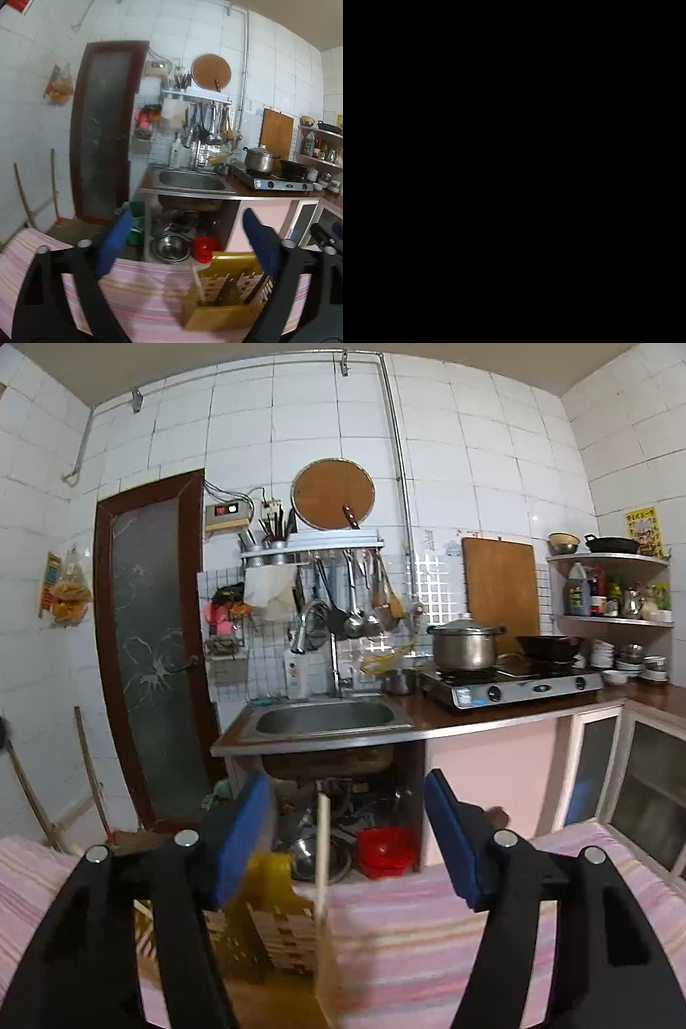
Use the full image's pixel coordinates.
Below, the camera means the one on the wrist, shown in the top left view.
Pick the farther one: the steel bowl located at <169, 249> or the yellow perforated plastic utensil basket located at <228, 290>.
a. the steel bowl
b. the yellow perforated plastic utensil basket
a. the steel bowl
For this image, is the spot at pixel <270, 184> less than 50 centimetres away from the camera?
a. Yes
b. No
b. No
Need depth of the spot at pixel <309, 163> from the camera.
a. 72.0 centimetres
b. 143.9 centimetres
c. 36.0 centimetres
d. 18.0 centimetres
b. 143.9 centimetres
